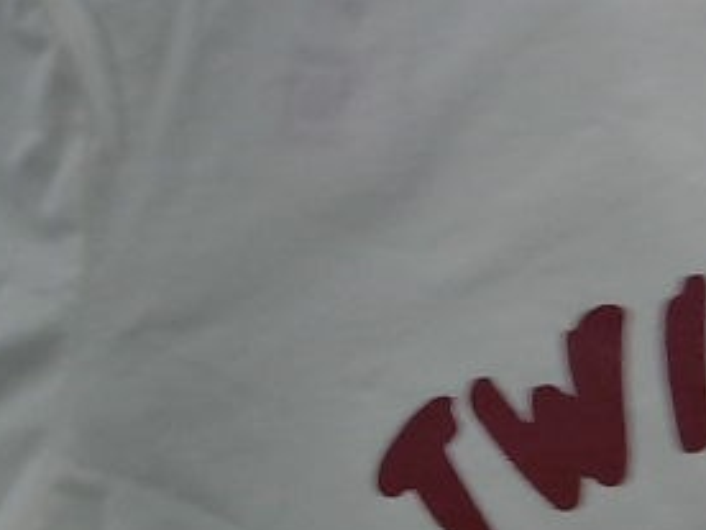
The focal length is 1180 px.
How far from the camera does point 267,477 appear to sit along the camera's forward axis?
1.110 ft

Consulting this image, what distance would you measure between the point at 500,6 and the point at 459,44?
16 mm

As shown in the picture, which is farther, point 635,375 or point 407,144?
point 407,144

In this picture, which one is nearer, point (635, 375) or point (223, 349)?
point (635, 375)

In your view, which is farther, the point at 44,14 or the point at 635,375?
the point at 44,14

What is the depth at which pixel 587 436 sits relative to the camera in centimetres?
31.6

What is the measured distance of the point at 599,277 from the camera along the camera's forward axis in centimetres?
32.3

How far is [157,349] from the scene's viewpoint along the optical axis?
35.4cm

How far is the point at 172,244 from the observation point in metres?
0.358

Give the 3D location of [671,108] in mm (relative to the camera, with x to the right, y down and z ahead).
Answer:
(87, -43, 327)

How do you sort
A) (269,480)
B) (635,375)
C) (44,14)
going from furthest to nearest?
(44,14), (269,480), (635,375)

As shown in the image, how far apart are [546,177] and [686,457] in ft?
0.279

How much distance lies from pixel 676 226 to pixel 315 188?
103mm

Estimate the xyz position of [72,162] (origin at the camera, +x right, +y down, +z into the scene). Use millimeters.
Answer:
(-88, -32, 372)

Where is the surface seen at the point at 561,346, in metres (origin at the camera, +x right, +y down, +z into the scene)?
(0.057, 0.022, 0.322)

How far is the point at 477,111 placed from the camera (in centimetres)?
34.1

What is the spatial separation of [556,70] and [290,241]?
9.0 cm

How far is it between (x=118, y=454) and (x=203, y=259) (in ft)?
0.208

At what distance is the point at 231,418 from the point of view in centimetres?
34.4

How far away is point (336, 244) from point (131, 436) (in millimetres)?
84

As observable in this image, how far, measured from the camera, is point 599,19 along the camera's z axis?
33.6 cm

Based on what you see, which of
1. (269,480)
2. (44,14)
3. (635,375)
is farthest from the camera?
(44,14)

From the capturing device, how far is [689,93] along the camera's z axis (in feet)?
1.071
